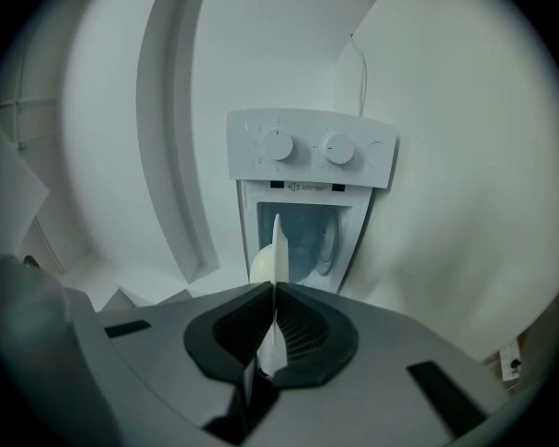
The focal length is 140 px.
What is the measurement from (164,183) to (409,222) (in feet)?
2.684

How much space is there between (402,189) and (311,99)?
0.462 m

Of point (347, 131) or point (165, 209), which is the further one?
point (165, 209)

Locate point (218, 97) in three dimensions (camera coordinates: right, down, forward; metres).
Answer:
(-0.239, -0.482, 0.393)

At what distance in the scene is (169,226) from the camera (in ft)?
1.893

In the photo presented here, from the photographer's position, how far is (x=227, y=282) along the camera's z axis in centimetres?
75.4

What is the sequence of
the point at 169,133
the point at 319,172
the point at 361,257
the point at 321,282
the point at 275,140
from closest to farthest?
the point at 275,140, the point at 319,172, the point at 361,257, the point at 321,282, the point at 169,133

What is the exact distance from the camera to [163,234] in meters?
0.542

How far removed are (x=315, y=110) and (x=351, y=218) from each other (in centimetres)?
19.0

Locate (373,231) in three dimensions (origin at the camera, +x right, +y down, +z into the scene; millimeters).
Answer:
(183, 17, 240)

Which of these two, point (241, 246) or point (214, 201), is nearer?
point (214, 201)

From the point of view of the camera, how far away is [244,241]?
281mm

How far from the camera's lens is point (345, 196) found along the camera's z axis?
22.3cm

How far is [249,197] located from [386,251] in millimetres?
255

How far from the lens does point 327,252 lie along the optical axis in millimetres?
360

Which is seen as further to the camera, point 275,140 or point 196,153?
point 196,153

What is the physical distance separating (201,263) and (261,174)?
2.944ft

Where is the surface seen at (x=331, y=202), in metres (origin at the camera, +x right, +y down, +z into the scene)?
(0.090, -0.036, 0.230)

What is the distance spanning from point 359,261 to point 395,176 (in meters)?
0.198

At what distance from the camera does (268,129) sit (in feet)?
0.496

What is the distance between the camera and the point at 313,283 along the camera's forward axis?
43.2cm

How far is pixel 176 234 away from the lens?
0.633 meters

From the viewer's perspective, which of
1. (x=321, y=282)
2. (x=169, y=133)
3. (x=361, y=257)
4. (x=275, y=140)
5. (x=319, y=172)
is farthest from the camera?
(x=169, y=133)
